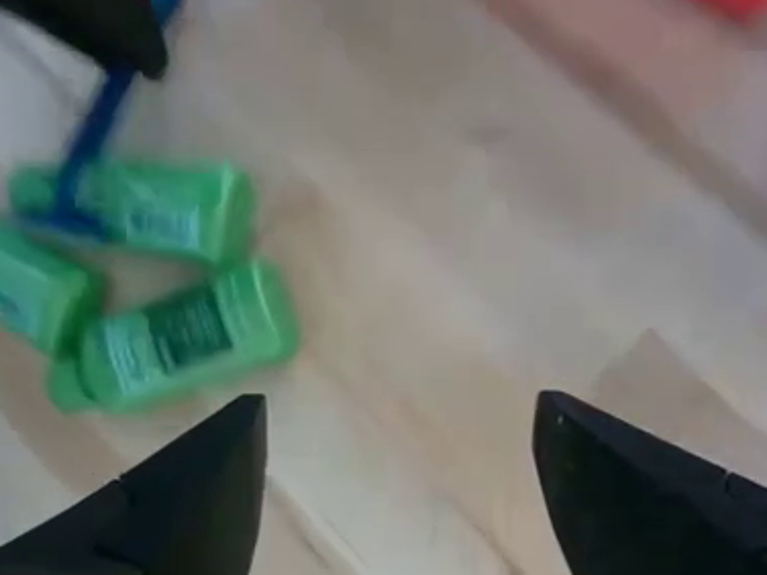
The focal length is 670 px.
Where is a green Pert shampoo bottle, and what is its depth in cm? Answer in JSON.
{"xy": [217, 331], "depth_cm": 23.0}
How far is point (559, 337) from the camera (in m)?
0.227
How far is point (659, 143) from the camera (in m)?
0.220
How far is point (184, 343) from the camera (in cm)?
23.4
